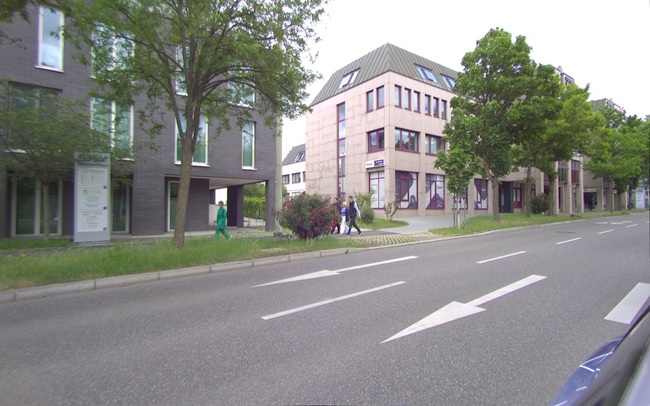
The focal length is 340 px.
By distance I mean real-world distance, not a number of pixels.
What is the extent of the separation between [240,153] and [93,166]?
8163 millimetres

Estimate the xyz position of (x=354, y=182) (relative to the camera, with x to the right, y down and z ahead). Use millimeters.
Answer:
(2969, -1396, 29149)

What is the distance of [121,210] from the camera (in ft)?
55.6

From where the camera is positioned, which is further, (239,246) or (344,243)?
(344,243)

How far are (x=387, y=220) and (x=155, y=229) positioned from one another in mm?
14165

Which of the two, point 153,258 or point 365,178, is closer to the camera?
point 153,258

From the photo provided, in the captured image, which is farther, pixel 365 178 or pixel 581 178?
pixel 581 178

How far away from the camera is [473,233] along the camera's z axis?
14160 mm

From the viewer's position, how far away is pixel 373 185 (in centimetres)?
2788

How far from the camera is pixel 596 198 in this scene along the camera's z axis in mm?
51703

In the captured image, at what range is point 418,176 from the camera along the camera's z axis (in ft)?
92.5

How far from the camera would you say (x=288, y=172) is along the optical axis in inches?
2397

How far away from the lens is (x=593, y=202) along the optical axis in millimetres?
47298

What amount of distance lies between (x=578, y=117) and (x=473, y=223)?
12998 millimetres

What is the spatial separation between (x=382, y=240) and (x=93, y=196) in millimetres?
10154

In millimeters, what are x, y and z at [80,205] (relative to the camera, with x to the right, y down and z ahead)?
(-8056, 209, 11278)

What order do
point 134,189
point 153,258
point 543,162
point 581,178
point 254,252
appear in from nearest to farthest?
point 153,258 < point 254,252 < point 134,189 < point 543,162 < point 581,178

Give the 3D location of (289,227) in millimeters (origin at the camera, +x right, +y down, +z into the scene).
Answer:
(-1094, 969, 11782)

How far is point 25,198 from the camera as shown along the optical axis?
586 inches

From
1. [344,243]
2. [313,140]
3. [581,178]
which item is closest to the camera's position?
[344,243]

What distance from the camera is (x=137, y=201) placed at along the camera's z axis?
51.9 feet

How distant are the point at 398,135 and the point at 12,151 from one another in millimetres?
26333

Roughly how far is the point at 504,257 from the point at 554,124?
21.3 m
